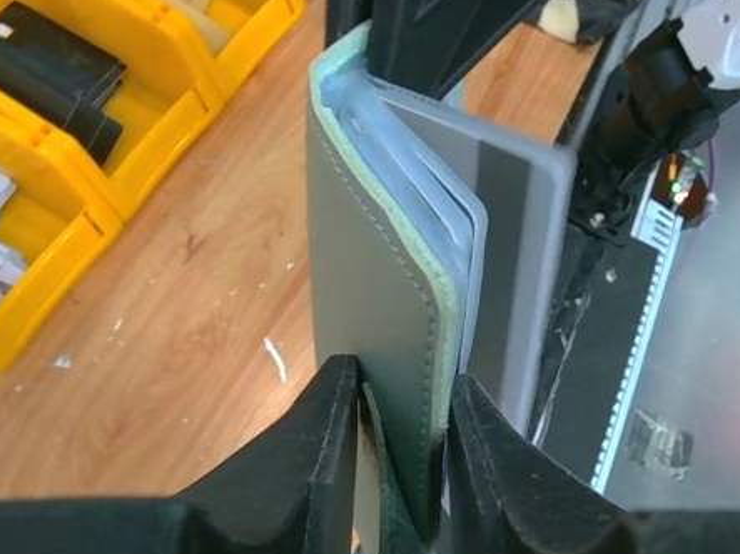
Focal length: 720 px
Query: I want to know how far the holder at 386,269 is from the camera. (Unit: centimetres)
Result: 12.2 cm.
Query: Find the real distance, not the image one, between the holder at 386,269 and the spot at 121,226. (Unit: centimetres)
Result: 39.8 cm.
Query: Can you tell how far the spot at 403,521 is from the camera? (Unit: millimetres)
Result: 127 mm.
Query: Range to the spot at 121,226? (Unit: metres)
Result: 0.483 m.
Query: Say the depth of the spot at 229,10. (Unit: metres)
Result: 0.604 m.
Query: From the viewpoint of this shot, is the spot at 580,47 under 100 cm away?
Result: Yep.
